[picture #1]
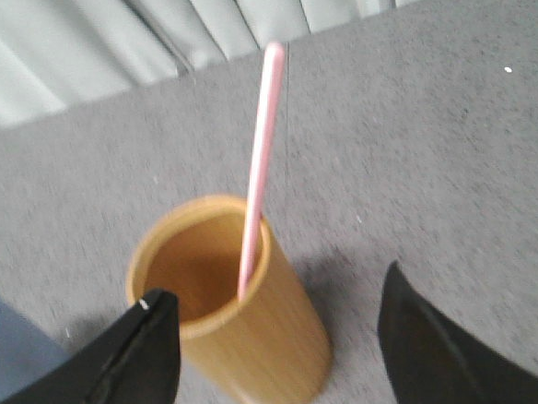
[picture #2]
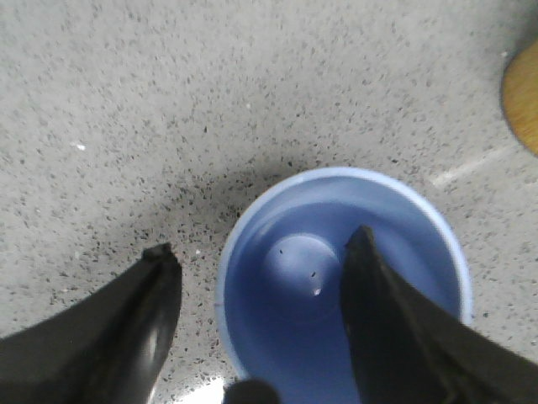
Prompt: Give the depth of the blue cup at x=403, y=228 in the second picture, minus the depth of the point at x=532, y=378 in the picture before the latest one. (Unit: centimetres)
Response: 7.2 cm

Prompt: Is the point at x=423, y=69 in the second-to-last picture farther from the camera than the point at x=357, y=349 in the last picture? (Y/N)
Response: Y

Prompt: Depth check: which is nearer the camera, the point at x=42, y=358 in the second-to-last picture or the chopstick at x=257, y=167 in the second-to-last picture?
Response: the chopstick at x=257, y=167 in the second-to-last picture

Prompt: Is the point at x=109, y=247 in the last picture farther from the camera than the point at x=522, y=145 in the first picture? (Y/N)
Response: N

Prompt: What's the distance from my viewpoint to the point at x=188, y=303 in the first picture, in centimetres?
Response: about 28.3 cm

